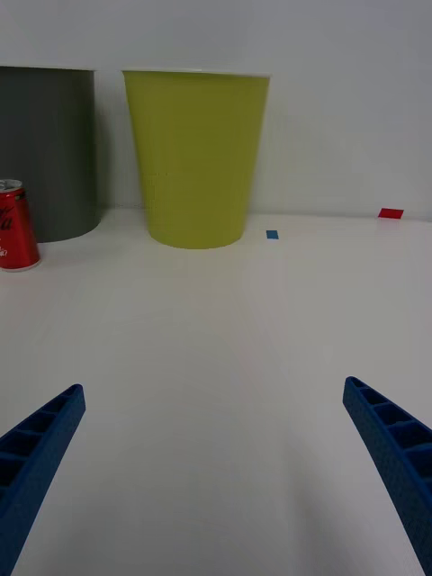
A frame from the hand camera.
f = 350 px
To slide the gray bin at 50,154 to the horizontal centre of the photo, which way should it move, right or left? Answer: Right.
Within the frame, could more equal-width items be lined up side by side to the left of the gray bin at 50,154 than to its right? Answer: No.
